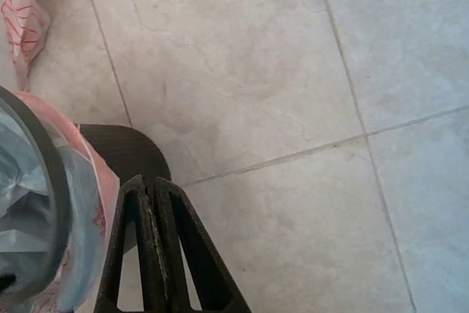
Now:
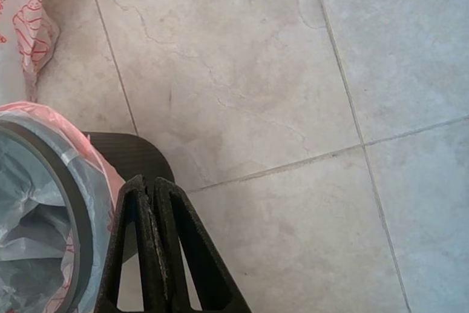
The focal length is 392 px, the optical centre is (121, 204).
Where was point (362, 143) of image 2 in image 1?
[364, 133]
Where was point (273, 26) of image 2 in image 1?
[271, 11]
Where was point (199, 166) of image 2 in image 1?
[195, 158]
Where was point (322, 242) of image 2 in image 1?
[323, 236]
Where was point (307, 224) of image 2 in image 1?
[307, 218]
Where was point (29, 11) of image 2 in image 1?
out of view
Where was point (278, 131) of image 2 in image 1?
[276, 121]
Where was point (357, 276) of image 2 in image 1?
[359, 271]
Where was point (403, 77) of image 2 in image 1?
[409, 62]
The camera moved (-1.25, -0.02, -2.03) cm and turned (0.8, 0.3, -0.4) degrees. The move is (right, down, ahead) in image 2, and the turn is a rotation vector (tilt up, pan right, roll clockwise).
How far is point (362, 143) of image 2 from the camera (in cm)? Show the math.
Match in image 1: (364, 133)
Lens distortion: small
Without the rotation = (364, 133) rotated by (-0.8, -0.3, 0.4) degrees = (361, 141)
Parallax in y = 141 − 143 = -2 px, too small to triangulate
Depth by eye ≈ 49.1 cm
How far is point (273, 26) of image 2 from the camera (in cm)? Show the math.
Match in image 1: (271, 11)
Lens distortion: small
Without the rotation = (271, 11) rotated by (-0.8, -0.3, 0.4) degrees = (269, 19)
Parallax in y = 19 − 26 = -7 px, too small to triangulate
Depth by eye ≈ 51.6 cm
